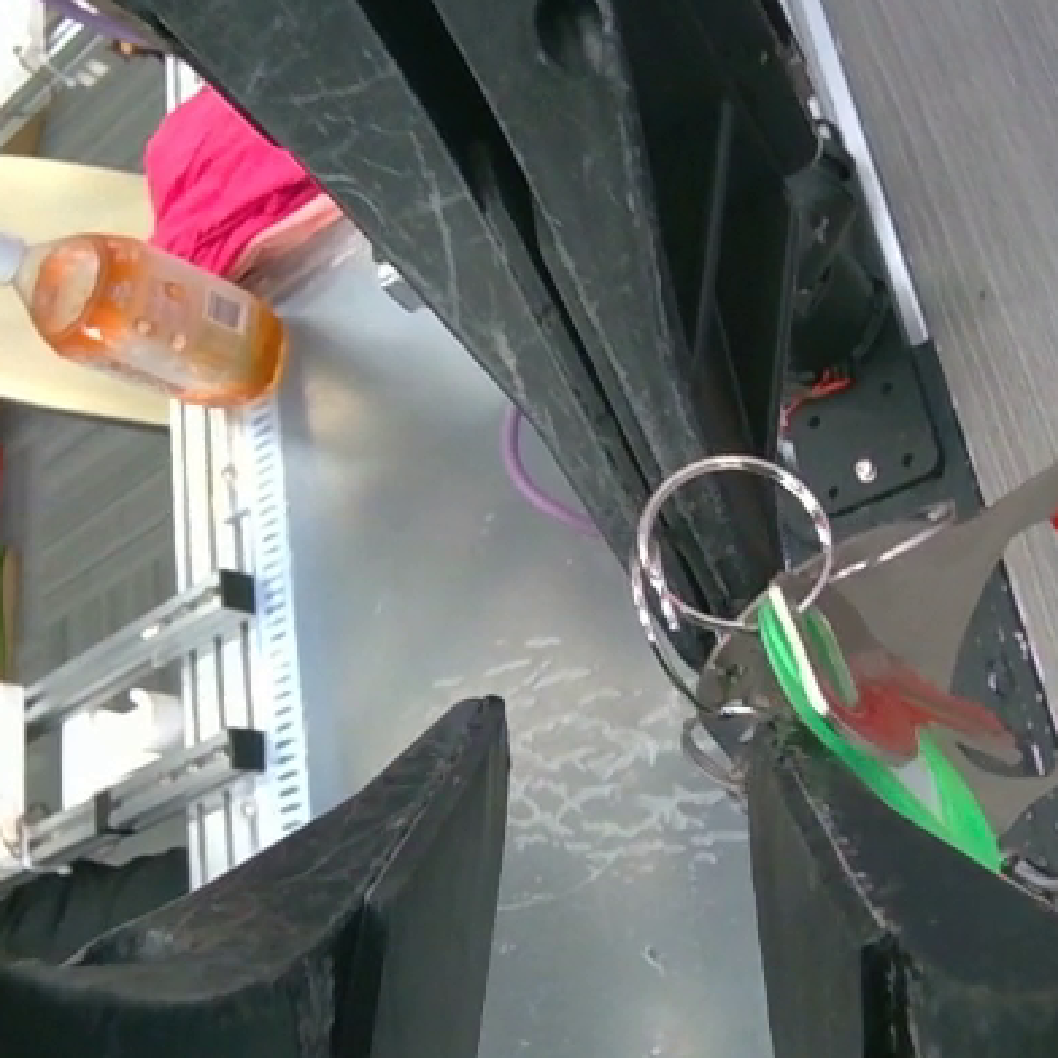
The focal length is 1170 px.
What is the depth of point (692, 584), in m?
0.15
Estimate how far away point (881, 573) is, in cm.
14.3
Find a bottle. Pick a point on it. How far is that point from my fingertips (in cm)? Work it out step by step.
Where the fingertips would meet: pixel (623, 734), depth ≈ 14.9 cm
Bottle: pixel (157, 322), depth ≈ 77.2 cm
Ahead = object depth - fingertip depth = 77.2 - 14.9 = 62.3 cm
Right of the fingertips ≈ -32.2 cm
Down from the fingertips ≈ -19.7 cm
Total distance = sqrt(ahead^2 + right^2 + down^2) = sqrt(62.3^2 + (-32.2)^2 + (-19.7)^2) = 72.8 cm
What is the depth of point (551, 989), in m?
0.61
